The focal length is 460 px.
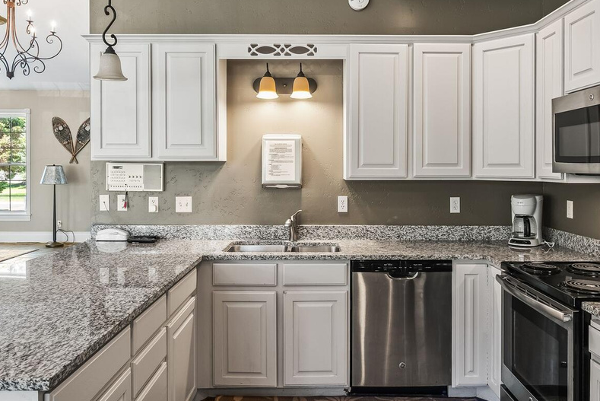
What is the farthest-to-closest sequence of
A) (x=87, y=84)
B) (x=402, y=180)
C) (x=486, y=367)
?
(x=87, y=84), (x=402, y=180), (x=486, y=367)

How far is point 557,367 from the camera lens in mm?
1856

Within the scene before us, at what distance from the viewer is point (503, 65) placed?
2932mm

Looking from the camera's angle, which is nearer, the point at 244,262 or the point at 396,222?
the point at 244,262

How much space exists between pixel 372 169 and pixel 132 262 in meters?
1.59

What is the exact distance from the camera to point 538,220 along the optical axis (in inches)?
119

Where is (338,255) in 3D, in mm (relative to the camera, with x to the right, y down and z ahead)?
(235, 329, 2784)

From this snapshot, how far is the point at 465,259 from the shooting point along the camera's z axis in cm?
275

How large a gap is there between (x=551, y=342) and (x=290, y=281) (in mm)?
1433

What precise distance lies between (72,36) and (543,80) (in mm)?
5840

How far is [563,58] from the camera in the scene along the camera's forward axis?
253 cm

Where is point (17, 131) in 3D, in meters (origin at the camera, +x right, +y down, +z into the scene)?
(-4.67, -1.15, 7.83)

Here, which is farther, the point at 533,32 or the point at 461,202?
the point at 461,202

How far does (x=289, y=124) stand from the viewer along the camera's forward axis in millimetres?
3415

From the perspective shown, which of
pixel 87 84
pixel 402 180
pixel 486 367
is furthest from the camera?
pixel 87 84

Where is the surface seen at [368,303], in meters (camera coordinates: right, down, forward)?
(0.41, 0.62, 2.78)

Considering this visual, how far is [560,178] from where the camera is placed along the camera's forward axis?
8.53 feet

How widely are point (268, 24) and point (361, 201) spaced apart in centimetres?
145

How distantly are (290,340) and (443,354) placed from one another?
94 centimetres

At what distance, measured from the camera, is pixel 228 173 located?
3.43 m

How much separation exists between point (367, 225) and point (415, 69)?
1.15 meters

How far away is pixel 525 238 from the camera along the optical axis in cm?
303

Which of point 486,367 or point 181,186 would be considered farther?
point 181,186
